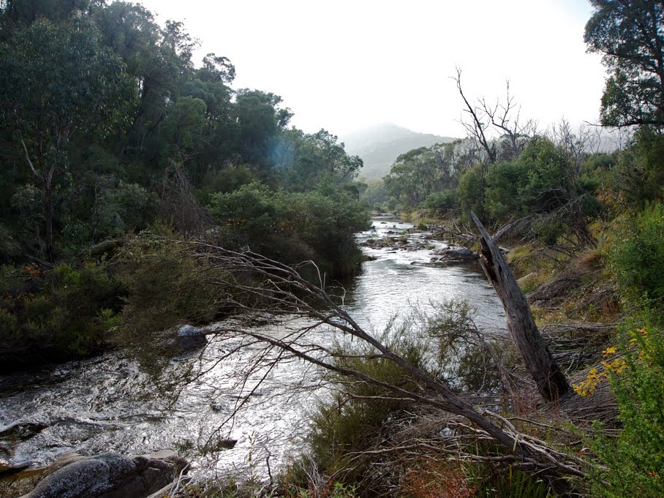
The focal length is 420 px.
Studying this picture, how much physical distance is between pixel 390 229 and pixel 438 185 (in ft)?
113

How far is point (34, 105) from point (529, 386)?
16474 millimetres

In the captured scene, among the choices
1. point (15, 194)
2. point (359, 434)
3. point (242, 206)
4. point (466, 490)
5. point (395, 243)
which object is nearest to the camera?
point (466, 490)

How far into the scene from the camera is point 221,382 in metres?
8.57

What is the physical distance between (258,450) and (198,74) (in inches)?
1888

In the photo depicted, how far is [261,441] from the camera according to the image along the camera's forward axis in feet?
20.7

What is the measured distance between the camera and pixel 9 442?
21.0 ft

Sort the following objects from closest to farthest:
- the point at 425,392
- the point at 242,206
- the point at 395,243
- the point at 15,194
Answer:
the point at 425,392, the point at 15,194, the point at 242,206, the point at 395,243

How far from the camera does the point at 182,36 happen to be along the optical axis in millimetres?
42589

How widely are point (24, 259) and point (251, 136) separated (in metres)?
27.9

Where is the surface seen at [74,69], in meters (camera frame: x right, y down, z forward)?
(-8.73, -6.11, 13.96)

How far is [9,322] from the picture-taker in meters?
9.27

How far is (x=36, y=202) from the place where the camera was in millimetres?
14998

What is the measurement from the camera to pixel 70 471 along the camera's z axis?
15.9 ft

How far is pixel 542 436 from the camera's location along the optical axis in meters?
4.12

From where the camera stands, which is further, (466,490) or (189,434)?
(189,434)

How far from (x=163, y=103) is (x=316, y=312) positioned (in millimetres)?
33157

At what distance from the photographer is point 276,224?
19.2 meters

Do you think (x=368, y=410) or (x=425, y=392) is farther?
(x=368, y=410)

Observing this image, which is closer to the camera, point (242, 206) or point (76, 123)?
point (76, 123)

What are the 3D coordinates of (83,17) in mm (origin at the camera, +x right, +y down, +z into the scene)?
(-9070, -8442, 15025)

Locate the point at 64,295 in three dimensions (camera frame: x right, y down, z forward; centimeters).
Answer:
(-687, 118, 1055)

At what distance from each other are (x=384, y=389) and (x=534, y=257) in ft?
42.8
